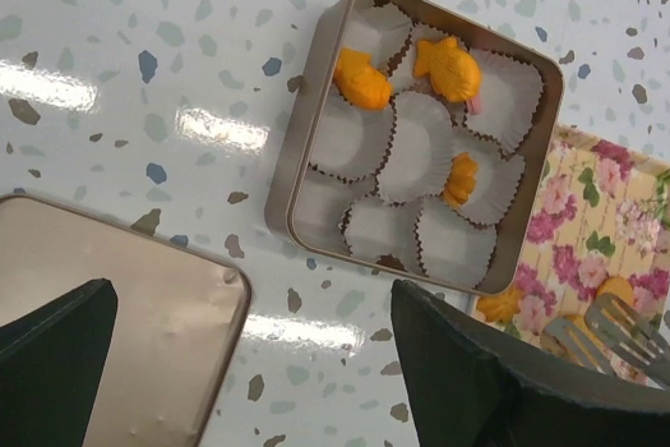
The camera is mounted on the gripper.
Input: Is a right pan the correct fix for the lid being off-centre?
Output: no
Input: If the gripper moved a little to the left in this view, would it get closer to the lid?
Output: yes
